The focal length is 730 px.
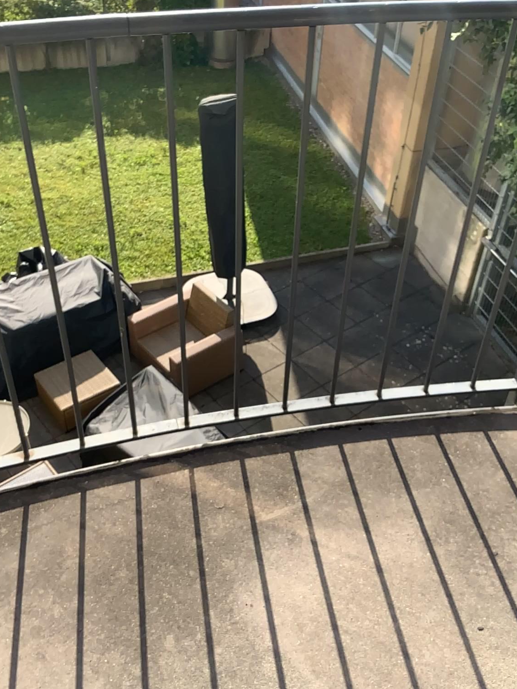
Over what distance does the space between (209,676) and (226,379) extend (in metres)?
0.67

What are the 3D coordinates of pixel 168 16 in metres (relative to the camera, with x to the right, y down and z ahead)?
(-0.15, -0.55, 1.22)

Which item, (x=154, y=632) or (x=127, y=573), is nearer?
(x=154, y=632)

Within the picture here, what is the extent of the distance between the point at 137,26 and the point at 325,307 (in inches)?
30.2

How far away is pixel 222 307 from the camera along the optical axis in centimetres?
162

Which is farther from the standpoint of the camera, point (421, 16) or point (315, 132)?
point (315, 132)

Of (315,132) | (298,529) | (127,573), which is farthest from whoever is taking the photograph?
(298,529)

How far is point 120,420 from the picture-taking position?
1.79 m

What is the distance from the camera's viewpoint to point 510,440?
6.17 ft

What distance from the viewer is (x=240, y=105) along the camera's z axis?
141 cm

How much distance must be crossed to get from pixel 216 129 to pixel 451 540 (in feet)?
3.37

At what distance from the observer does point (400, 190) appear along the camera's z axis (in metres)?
1.49

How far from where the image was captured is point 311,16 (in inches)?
48.9

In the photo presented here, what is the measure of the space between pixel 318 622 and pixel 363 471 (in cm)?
41

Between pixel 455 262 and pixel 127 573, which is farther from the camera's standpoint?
pixel 455 262

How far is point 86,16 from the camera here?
1.18m

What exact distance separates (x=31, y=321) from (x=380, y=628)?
95 centimetres

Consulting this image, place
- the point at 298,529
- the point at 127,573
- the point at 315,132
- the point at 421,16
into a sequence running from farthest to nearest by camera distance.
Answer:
the point at 298,529
the point at 127,573
the point at 315,132
the point at 421,16

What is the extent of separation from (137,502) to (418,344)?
0.75 meters

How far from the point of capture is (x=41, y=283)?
1.46 meters

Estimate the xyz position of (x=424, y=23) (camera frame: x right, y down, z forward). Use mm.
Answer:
(298, -576, 1305)

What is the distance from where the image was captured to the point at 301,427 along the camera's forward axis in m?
1.87

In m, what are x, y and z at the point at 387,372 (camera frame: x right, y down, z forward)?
(0.31, 0.07, 1.80)
